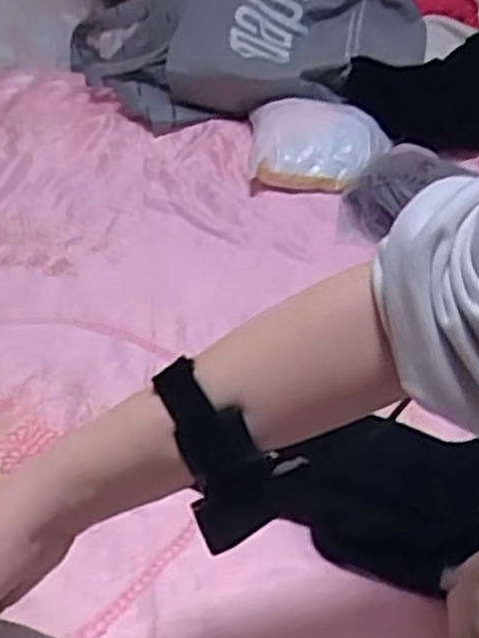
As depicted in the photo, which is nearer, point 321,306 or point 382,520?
point 321,306

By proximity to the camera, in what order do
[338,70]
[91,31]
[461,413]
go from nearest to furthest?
[461,413] < [338,70] < [91,31]

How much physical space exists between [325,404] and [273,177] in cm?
74.7

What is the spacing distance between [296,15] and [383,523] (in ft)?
3.283

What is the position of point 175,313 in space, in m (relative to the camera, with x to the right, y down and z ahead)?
(-0.070, -0.005, 0.877)

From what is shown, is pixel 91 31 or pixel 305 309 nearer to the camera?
pixel 305 309

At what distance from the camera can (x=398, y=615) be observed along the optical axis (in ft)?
1.836

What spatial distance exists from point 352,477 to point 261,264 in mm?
404

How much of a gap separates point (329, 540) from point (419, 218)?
324 millimetres

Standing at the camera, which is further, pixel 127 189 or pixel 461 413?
pixel 127 189

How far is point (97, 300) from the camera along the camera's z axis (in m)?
0.891

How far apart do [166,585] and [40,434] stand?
0.210 meters

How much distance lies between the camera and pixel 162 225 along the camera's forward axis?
1.047m

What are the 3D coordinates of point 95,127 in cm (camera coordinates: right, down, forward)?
(-22.5, -30.1, 128.2)

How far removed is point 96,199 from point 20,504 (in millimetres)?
765

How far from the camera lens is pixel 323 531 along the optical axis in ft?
1.950

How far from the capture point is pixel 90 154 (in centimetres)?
120.9

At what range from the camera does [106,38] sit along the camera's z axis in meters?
1.544

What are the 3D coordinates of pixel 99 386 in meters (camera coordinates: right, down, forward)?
(-0.135, 0.067, 0.768)

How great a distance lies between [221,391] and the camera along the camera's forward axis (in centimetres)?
38.4

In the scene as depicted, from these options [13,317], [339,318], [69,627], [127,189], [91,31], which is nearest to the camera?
[339,318]

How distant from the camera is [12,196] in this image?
1094mm

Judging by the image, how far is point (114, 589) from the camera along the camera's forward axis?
23.57 inches
